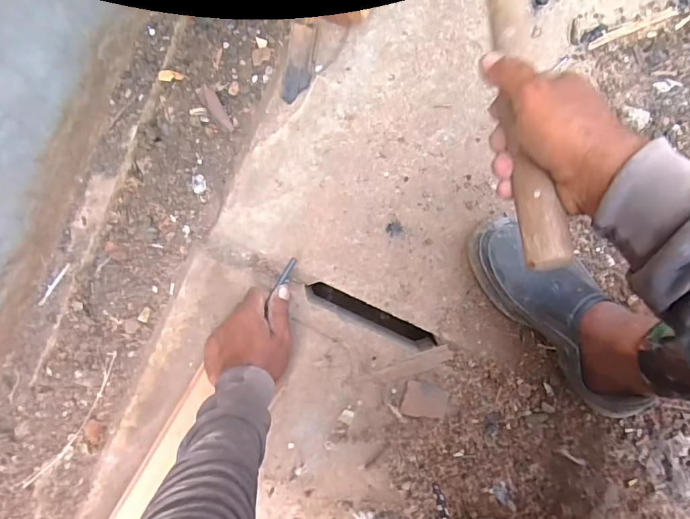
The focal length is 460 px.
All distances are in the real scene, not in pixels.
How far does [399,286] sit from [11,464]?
24.81 inches

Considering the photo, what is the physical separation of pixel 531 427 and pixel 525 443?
2.2 centimetres

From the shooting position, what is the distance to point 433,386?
24.36 inches

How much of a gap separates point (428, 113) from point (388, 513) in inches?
21.34

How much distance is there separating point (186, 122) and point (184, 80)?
6.0cm

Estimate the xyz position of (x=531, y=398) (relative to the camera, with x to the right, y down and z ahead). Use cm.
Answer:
(24.6, 18.4, 61.0)

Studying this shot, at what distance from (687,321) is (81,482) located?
29.91 inches

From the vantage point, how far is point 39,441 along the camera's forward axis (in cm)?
67.5

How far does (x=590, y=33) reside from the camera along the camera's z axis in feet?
1.92

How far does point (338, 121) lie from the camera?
61.3 cm

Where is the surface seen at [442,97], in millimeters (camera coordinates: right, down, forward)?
(128, -211, 605)

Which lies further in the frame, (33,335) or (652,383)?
(33,335)

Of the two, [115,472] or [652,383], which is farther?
[115,472]

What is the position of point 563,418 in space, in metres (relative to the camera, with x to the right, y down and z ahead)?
(0.281, 0.204, 0.593)

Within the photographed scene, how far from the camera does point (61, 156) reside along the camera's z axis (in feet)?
1.99

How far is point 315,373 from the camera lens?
635 millimetres

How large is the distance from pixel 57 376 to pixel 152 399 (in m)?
0.16

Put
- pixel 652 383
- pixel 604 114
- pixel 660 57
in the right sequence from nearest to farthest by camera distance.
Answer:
1. pixel 604 114
2. pixel 652 383
3. pixel 660 57

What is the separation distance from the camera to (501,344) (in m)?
0.61

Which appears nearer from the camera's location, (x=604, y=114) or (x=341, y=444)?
(x=604, y=114)

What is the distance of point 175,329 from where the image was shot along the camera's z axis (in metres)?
0.65

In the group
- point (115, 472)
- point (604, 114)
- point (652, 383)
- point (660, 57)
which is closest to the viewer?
point (604, 114)

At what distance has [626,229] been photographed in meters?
0.30
